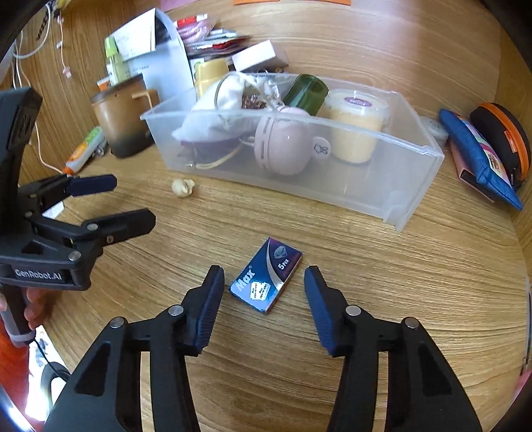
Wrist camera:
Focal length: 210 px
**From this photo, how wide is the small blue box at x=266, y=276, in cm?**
~2.7 centimeters

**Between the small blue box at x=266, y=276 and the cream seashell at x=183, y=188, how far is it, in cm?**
~11.0 centimeters

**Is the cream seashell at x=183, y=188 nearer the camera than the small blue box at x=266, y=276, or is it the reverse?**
the small blue box

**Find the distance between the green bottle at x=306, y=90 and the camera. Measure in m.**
~0.184 meters

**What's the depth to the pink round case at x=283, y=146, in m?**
~0.138 meters

